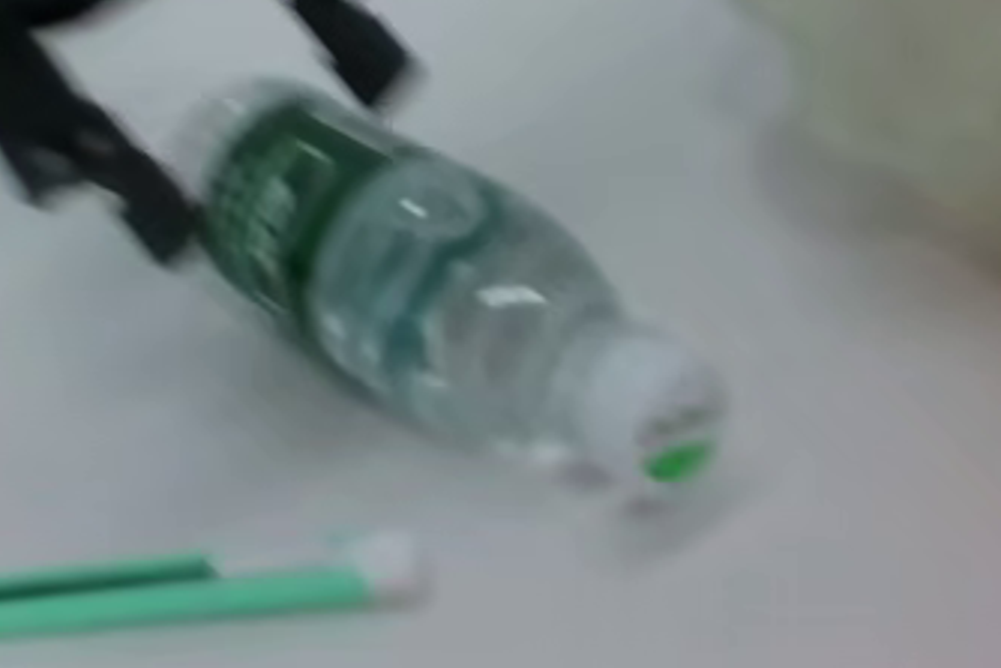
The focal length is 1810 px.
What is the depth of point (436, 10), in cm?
65.4
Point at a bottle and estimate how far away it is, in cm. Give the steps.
Location: (454, 283)
Endpoints: (372, 402), (512, 193)
Size in pixels = √((512 − 372)² + (402 − 193)²) = 252 px
Real size ≈ 6.4 cm
Depth = focal length × real size / size in pixels = 1810 × 6.4 / 252 = 46.0 cm
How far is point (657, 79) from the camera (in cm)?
57.6
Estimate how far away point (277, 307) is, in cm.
47.1
